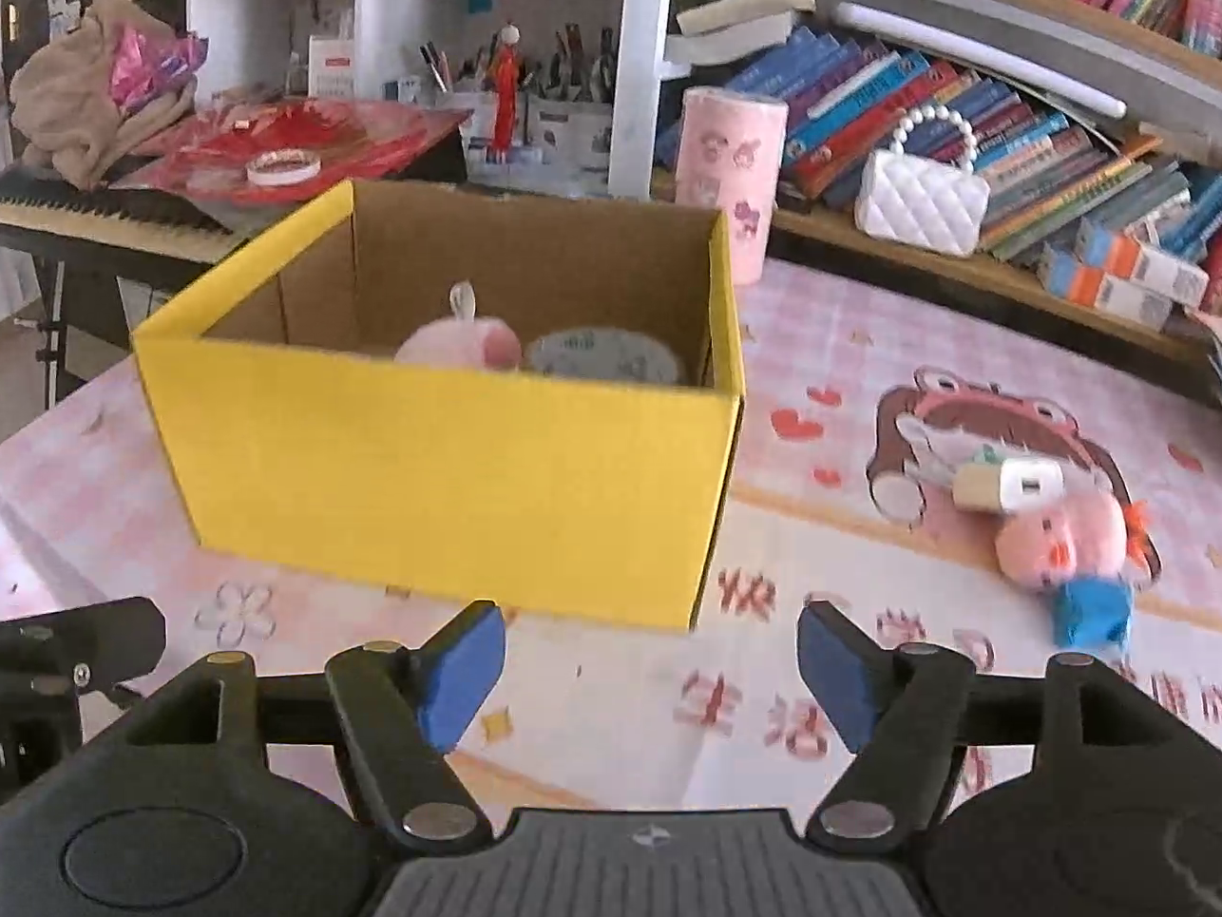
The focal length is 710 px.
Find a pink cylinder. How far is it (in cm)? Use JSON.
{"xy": [733, 135], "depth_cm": 52.7}
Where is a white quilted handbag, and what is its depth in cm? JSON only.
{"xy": [912, 199], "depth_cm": 61.9}
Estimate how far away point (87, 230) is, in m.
0.612
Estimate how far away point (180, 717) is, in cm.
6.8
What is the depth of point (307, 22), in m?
1.003
